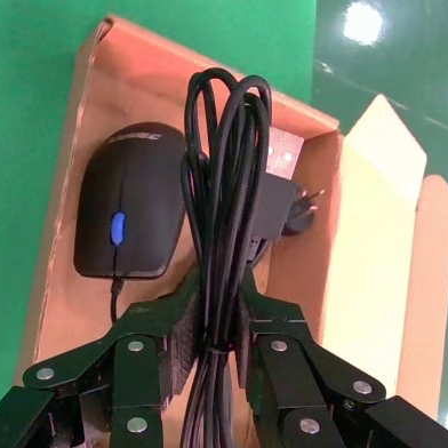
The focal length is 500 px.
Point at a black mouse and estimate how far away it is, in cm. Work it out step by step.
Location: (133, 202)
Endpoints: (126, 276), (135, 124)
Span in the image = √((135 − 126)² + (276 − 124)²) = 152 px
Actual span ≈ 8.9 cm
Depth = focal length × actual span ÷ span in the image = 500 × 8.9 ÷ 152 = 29.3 cm
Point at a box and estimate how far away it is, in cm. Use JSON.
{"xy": [335, 269], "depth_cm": 36.4}
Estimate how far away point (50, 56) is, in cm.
30.1
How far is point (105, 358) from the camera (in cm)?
11.2
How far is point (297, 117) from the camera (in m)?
0.342
